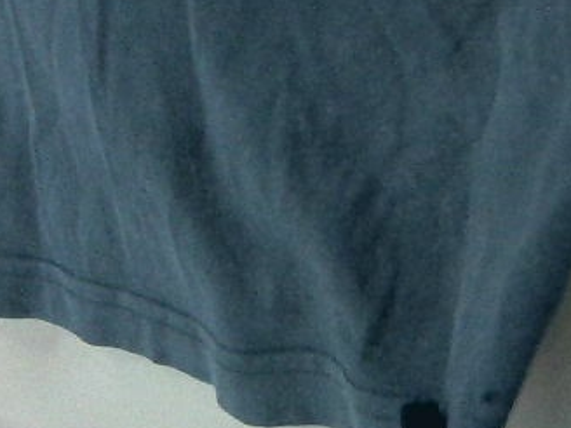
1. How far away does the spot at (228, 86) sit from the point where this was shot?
19.1 cm.
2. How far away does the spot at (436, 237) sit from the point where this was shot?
17.5 cm.
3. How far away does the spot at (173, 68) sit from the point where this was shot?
19.9 cm.
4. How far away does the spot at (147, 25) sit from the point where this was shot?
20.1 cm.
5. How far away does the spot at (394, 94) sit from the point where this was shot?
17.2 cm.
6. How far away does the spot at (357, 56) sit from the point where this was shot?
17.4 cm.
